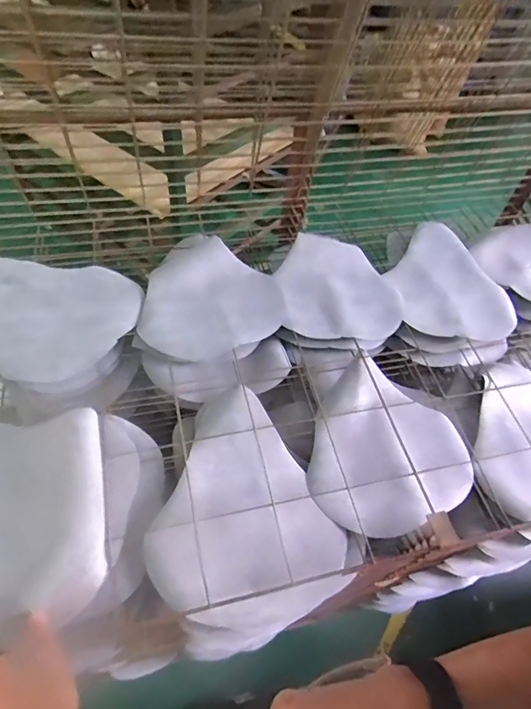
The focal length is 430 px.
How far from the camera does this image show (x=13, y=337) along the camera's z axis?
2.107 ft

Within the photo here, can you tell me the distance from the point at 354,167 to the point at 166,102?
0.388 meters

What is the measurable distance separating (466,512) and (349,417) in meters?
0.217

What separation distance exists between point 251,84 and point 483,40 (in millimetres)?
358

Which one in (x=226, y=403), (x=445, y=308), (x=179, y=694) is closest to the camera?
(x=226, y=403)

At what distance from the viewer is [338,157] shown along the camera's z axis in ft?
2.839

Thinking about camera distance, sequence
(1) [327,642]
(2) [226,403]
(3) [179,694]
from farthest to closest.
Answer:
(1) [327,642]
(3) [179,694]
(2) [226,403]

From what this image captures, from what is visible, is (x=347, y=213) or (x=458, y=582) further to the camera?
(x=347, y=213)

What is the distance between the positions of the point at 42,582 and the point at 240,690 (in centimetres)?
106.3

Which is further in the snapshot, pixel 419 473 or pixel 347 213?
pixel 347 213

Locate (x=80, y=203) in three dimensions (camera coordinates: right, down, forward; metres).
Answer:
(-0.342, -0.280, 0.799)

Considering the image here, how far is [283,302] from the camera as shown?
0.752m

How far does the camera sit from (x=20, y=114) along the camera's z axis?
0.639 metres

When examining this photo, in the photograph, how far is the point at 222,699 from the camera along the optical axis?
1.178m

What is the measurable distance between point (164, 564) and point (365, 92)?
77.8 cm

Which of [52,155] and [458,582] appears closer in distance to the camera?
[52,155]

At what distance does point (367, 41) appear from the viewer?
0.703 metres

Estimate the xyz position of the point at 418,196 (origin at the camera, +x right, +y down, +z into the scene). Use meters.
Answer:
(0.339, -0.349, 0.964)

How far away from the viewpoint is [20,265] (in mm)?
730

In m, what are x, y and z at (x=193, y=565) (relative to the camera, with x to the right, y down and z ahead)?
(-0.084, 0.247, 0.506)

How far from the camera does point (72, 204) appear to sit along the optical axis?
2.636 ft

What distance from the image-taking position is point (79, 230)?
839mm

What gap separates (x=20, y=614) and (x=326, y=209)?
84.9 centimetres
